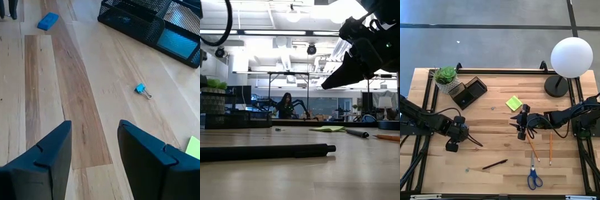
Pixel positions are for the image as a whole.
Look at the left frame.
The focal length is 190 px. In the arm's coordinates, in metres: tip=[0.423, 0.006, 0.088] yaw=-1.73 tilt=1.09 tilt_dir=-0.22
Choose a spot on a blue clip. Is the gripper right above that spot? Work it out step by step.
Blue clip: pixel (140, 91)
Going straight down, the gripper lands at: (79, 181)
Offset right in the image ≈ 0.085 m
Offset up in the image ≈ 0.122 m
Image right, in the arm's axes = (cos(yaw), sin(yaw)) = (cos(-1.73), sin(-1.73)) = (-0.159, -0.987)
Image up, in the arm's axes = (-sin(yaw), cos(yaw)) = (0.987, -0.159)
Move = offset right × image right + offset up × image up = 0.085 × (-0.159, -0.987) + 0.122 × (0.987, -0.159) = (0.107, -0.103) m
Goal = tip + move = (0.423, 0.006) + (0.107, -0.103) = (0.530, -0.097) m
Distance to move = √(0.107² + (-0.103)²) = 0.149 m
Lined up (within 0.02 m)? 0.149 ≥ 0.02, so no
